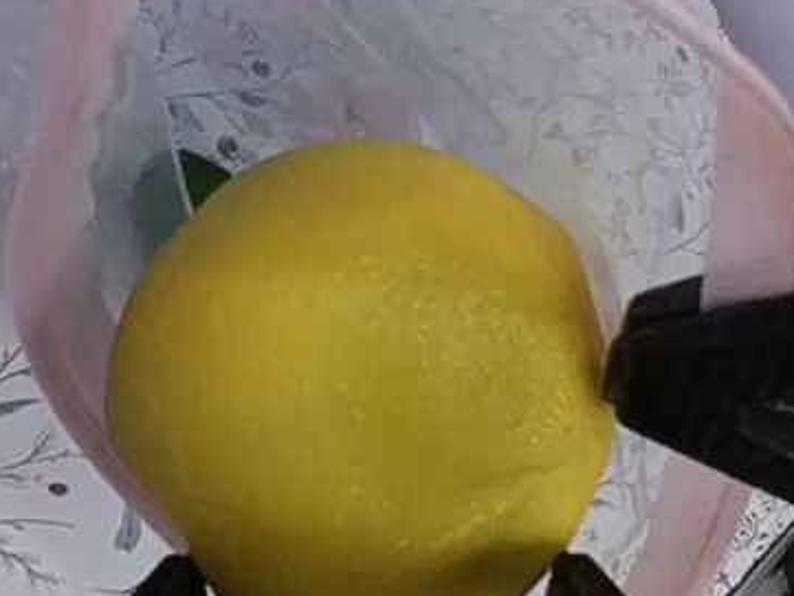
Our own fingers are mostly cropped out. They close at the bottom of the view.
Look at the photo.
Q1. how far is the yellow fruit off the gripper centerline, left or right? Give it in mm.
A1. 3 millimetres left

